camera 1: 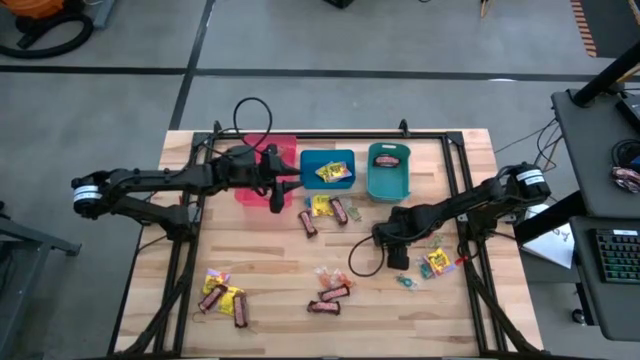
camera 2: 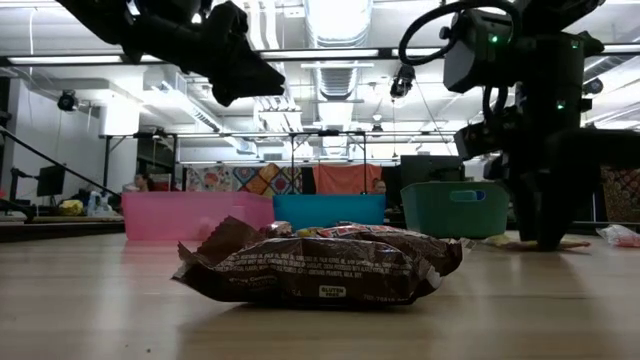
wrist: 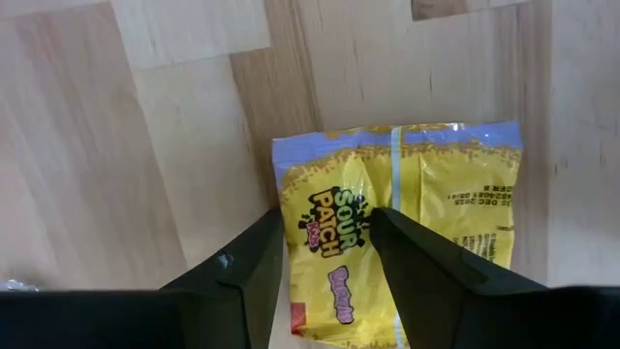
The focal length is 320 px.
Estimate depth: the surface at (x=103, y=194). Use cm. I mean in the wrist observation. about 10.3 cm
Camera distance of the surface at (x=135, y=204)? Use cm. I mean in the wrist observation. about 10.4 cm
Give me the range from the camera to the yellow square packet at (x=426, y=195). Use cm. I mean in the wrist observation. about 10.2 cm
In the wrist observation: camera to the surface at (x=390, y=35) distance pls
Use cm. about 9.6 cm
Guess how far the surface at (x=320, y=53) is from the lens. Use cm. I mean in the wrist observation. about 9.6 cm
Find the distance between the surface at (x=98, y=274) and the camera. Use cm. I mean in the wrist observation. about 11.0 cm
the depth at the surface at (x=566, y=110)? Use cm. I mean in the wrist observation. about 10.4 cm
